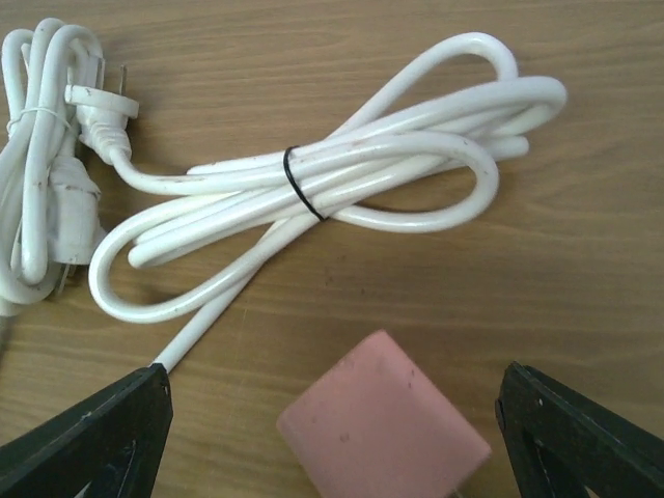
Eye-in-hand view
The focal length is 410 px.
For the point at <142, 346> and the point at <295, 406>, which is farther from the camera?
The point at <142, 346>.
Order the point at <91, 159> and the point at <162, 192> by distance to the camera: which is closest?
The point at <162, 192>.
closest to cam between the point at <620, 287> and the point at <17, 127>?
The point at <620, 287>.
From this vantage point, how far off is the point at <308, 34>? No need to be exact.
22 centimeters.
